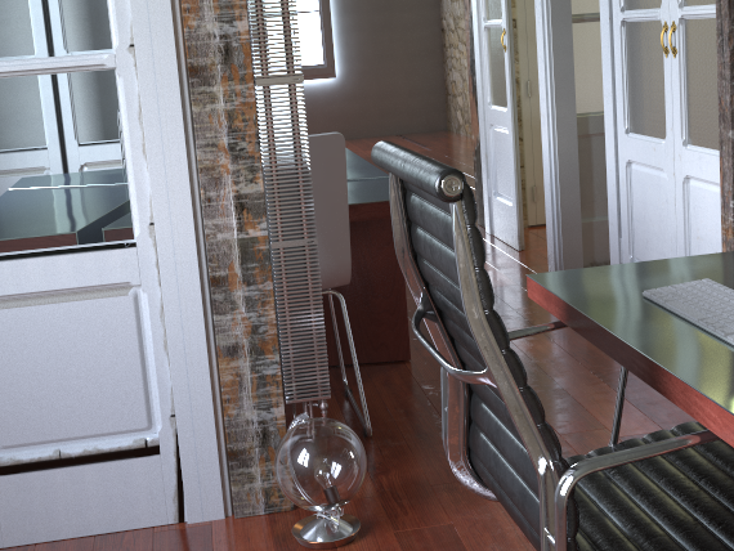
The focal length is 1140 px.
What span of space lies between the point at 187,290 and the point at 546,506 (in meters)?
1.54

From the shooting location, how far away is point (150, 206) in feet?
9.02

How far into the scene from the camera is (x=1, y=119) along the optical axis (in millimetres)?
2669

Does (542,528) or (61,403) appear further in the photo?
(61,403)

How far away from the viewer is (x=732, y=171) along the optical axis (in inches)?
112

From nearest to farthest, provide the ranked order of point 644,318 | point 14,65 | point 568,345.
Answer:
point 644,318 → point 14,65 → point 568,345

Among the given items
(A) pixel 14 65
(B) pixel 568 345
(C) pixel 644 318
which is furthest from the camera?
(B) pixel 568 345

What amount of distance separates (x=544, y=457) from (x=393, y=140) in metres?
10.6

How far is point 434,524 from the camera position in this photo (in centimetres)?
279

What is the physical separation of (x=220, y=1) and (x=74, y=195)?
58 cm

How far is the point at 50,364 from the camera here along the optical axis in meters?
2.80

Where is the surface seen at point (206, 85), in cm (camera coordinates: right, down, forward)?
(-38, -45, 269)

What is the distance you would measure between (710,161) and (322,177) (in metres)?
1.28

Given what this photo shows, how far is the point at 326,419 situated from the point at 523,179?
397 centimetres

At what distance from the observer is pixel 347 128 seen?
12502mm

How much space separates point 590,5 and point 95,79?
10.0 ft

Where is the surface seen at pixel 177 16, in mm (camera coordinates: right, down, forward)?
(-448, -612, 2671)

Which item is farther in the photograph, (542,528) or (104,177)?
(104,177)

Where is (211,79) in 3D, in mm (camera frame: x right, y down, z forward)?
(-368, -466, 2689)

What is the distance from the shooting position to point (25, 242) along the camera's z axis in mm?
2734

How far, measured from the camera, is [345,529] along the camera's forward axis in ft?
9.01

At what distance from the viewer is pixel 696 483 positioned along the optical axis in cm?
178

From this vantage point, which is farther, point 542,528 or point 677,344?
point 677,344
